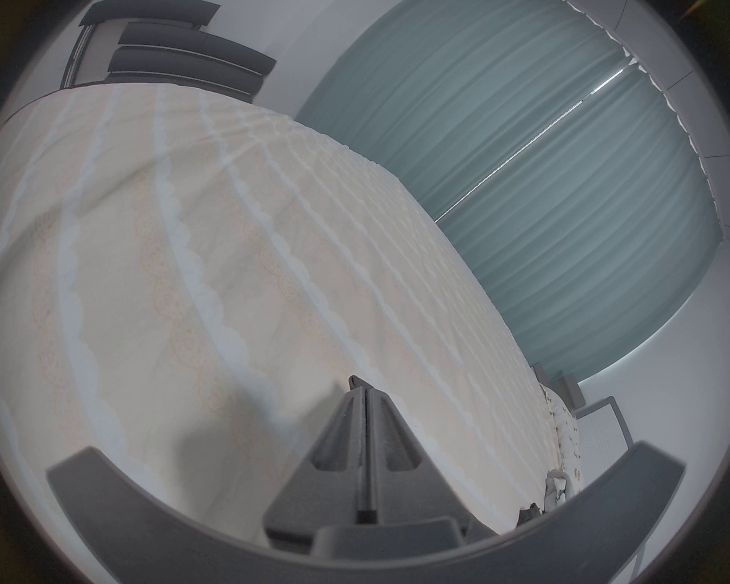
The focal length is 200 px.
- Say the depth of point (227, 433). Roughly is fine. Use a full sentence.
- The distance from the camera to point (227, 433) is 7 centimeters.
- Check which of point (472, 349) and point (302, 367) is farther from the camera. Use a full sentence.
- Of point (472, 349) and point (302, 367), the more remote from the camera is point (472, 349).
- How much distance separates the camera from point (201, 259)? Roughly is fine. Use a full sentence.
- The camera sees point (201, 259) at a depth of 10 centimeters.
